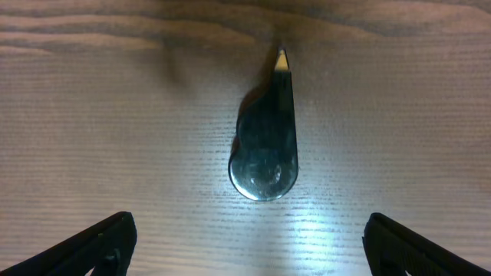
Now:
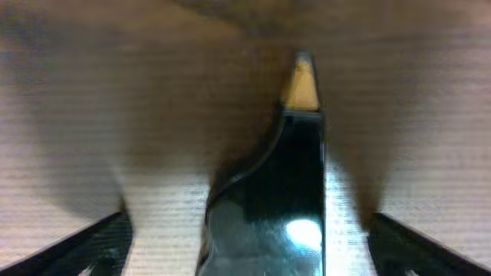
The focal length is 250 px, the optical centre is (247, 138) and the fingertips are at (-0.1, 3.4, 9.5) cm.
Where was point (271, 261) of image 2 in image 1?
[268, 150]
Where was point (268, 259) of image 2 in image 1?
[267, 150]
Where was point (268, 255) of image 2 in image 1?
[267, 148]
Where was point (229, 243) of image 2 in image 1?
[247, 139]
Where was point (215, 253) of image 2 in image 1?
[241, 145]
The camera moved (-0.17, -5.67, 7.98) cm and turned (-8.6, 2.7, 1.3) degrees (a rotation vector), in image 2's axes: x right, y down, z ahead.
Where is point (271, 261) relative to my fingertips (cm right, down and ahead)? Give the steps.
Match in image 1: (268, 150)
Lens distortion: small
With the camera's turn undone = (268, 150) rotated by (8.6, -2.7, -1.3) degrees = (256, 112)
Disparity in y = 112 - 261 = -149 px
Pixels from centre = 112 - 138 = -26 px
Depth = (focal length · move down - pixels from centre · move ahead) / disparity = (250 · (-5.67) - (-26) · 7.98) / (-149) = (-1417.5 - (-207.48)) / (-149) = -1210.02 / (-149) = 8.1 cm
Right of the camera = (x - centre x) · depth / focal length = (271 - 247) · 8.1 / 250 = 0.8 cm
Down from the camera = (y - centre y) · depth / focal length = (261 - 138) · 8.1 / 250 = 4.0 cm
Offset = (right, down, depth) - fingertips = (0.8, 4.0, 8.1) - (-0.1, 3.4, 9.5) = (0.9, 0.6, -1.4) cm
Between the fingers? yes
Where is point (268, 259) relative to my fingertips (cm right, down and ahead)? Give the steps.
Match in image 1: (267, 150)
Lens distortion: small
With the camera's turn undone = (267, 150) rotated by (8.6, -2.7, -1.3) degrees = (255, 112)
Disparity in y = 112 - 259 = -147 px
Pixels from centre = 112 - 138 = -26 px
Depth = (focal length · move down - pixels from centre · move ahead) / disparity = (250 · (-5.67) - (-26) · 7.98) / (-147) = (-1417.5 - (-207.48)) / (-147) = -1210.02 / (-147) = 8.2 cm
Right of the camera = (x - centre x) · depth / focal length = (268 - 247) · 8.2 / 250 = 0.7 cm
Down from the camera = (y - centre y) · depth / focal length = (259 - 138) · 8.2 / 250 = 4.0 cm
Offset = (right, down, depth) - fingertips = (0.7, 4.0, 8.2) - (-0.1, 3.4, 9.5) = (0.8, 0.6, -1.3) cm
Between the fingers? yes
